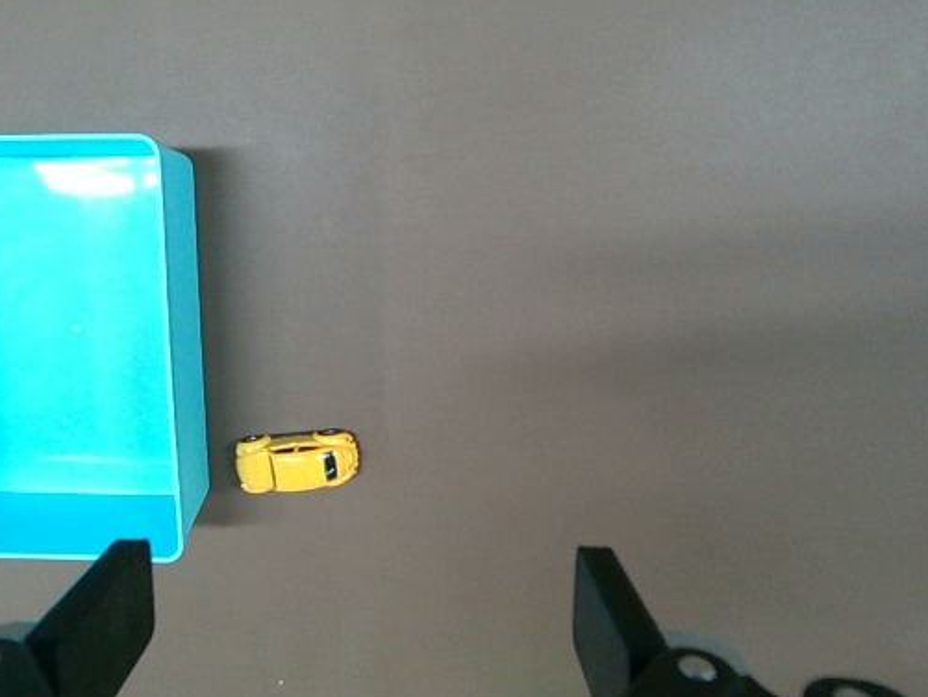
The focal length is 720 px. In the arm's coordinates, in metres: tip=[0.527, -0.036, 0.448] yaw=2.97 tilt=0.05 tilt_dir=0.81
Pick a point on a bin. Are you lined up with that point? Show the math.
Bin: at (182, 327)
Spot straight below the gripper: (413, 318)
Gap right in the image: about -0.176 m
Gap up in the image: about 0.005 m
Image right, in the arm's axes = (cos(yaw), sin(yaw)) = (cos(2.97), sin(2.97)) = (-0.985, 0.171)
Image up, in the arm's axes = (-sin(yaw), cos(yaw)) = (-0.171, -0.985)
Move = gap right * image right + gap up * image up = -0.176 * (-0.985, 0.171) + 0.005 * (-0.171, -0.985) = (0.173, -0.035) m
Target = tip + move = (0.527, -0.036) + (0.173, -0.035) = (0.700, -0.071) m
Length of the move = sqrt(0.173^2 + (-0.035)^2) = 0.177 m
Lined up (within 0.02 m)? 0.177 >= 0.02, so no
